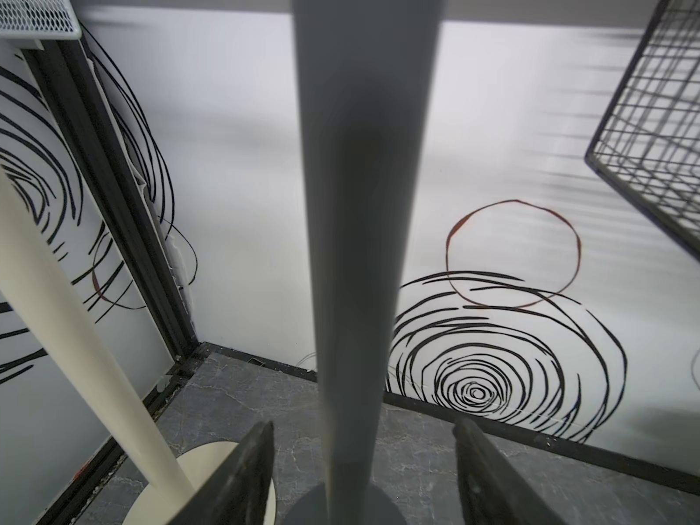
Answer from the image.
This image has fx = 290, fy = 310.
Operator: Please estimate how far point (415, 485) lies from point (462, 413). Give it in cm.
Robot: Approx. 12.3 centimetres
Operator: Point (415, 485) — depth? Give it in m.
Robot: Approx. 0.309 metres
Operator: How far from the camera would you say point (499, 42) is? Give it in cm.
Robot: Approx. 19.4 centimetres
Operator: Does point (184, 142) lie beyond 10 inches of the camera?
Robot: Yes
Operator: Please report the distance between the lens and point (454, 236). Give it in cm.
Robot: Approx. 28.3 centimetres
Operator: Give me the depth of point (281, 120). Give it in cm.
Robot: Approx. 27.2 centimetres
